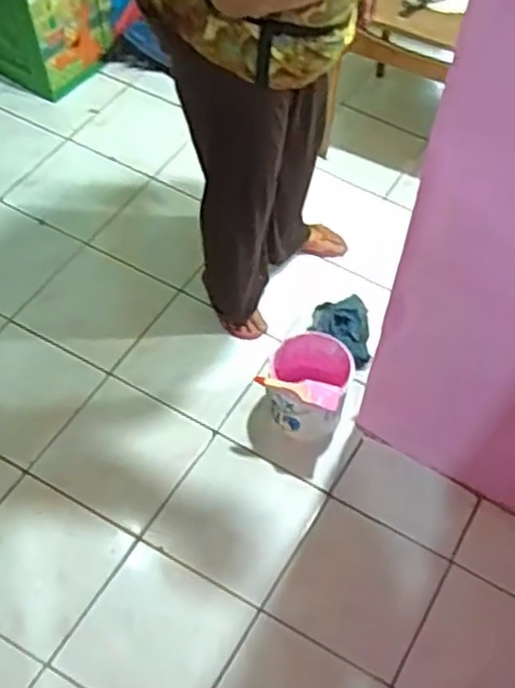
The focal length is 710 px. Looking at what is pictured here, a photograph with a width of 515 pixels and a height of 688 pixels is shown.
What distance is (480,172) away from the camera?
1.061 metres

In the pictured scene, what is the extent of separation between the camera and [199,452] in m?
1.670

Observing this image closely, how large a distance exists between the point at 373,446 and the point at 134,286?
780 millimetres

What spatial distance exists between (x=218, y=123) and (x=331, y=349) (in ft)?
1.733

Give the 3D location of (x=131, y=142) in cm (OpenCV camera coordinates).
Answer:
(-37.8, -60.5, 230.0)

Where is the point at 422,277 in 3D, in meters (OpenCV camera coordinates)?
(0.287, -0.109, 1.221)

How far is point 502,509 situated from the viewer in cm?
155.2

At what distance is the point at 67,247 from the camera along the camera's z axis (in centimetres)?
203.1

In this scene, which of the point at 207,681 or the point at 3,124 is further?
the point at 3,124

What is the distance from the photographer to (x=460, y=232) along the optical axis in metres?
1.134

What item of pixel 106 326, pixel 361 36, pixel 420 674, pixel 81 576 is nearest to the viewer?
pixel 420 674

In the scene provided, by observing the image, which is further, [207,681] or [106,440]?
[106,440]

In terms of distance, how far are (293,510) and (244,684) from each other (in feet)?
1.253

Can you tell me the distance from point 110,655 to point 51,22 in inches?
72.58

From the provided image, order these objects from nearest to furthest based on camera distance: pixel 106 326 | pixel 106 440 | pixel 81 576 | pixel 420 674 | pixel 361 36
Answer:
pixel 420 674, pixel 81 576, pixel 106 440, pixel 106 326, pixel 361 36

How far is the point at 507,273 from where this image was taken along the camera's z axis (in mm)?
1152

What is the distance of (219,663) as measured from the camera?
1.387m

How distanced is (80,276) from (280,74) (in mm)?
923

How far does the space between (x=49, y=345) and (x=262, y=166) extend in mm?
742

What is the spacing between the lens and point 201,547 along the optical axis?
1533 mm

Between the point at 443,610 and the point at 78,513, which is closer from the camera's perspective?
the point at 443,610

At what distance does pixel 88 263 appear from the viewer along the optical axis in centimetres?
199.6

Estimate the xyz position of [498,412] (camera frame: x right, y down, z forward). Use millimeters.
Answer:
(490, 141, 1394)
